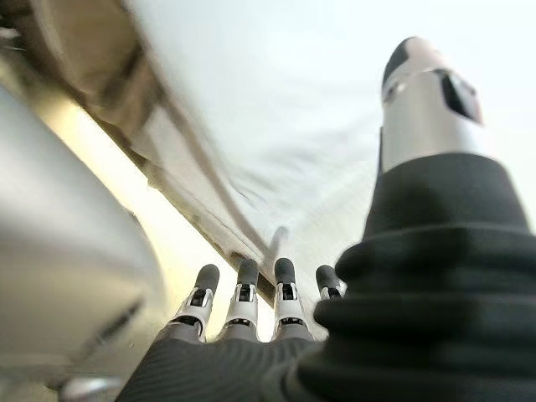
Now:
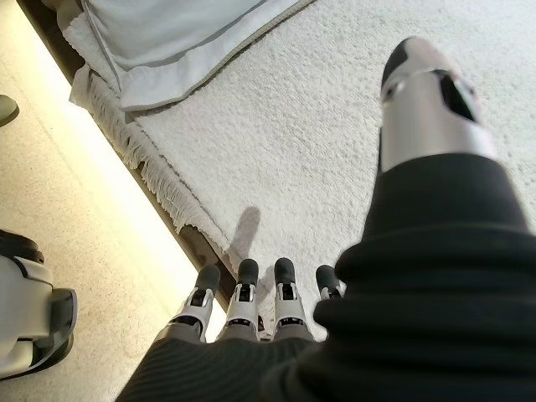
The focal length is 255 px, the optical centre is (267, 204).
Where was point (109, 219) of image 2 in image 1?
[181, 261]
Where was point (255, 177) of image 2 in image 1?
[274, 224]
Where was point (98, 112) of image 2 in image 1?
[169, 197]
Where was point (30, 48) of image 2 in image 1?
[103, 148]
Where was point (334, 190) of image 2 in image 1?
[324, 225]
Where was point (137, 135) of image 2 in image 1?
[197, 208]
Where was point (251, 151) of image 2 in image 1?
[268, 208]
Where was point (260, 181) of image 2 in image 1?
[277, 226]
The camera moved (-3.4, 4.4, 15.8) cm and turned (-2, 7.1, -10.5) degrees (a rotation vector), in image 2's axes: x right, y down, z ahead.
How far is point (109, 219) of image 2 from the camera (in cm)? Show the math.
Match in image 1: (181, 261)
Lens distortion: small
With the camera's turn undone = (181, 261) rotated by (2, -7.1, 10.5) degrees = (136, 234)
Disparity in x = 136 - 109 = 27 px
Pixels from centre = 136 - 267 = -131 px
Depth = (focal length · move right - pixels from centre · move ahead) / disparity = (255 · (-3.4) - (-131) · 15.8) / 27 = (-867 - (-2069.8)) / 27 = 1202.8 / 27 = 44.5 cm
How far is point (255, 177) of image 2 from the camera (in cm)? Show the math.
Match in image 1: (274, 224)
Lens distortion: small
With the camera's turn undone = (274, 224) rotated by (2, -7.1, 10.5) degrees = (240, 213)
Disparity in y = 213 - 177 = 36 px
Pixels from centre = 213 - 204 = 9 px
Depth = (focal length · move down - pixels from centre · move ahead) / disparity = (255 · 4.4 - 9 · 15.8) / 36 = (1122 - 142.2) / 36 = 979.8 / 36 = 27.2 cm
